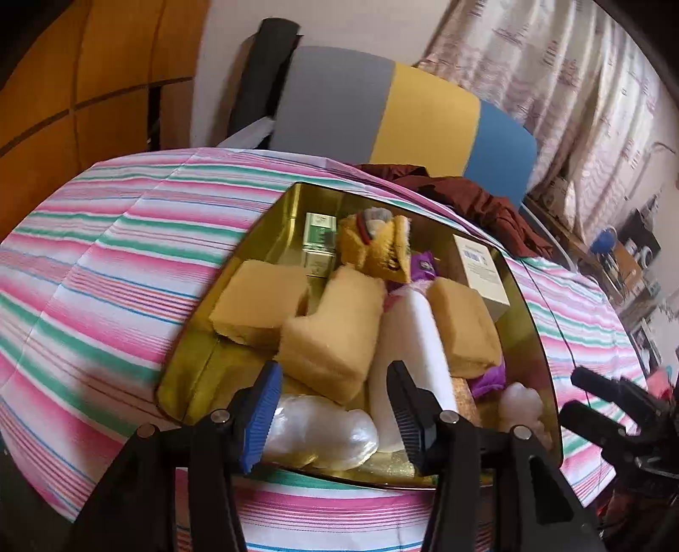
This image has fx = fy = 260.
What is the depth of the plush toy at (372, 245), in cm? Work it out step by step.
Physical size: about 6.2 cm
Endpoints: (337, 246), (409, 245)
Size in the image = sqrt((409 - 337)^2 + (246 - 245)^2) = 72 px
Distance from the camera = focal length * physical size / size in the image = 260 * 6.2 / 72 = 22.4 cm
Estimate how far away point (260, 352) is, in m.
0.181
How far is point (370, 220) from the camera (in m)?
0.207
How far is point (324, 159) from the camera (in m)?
0.435
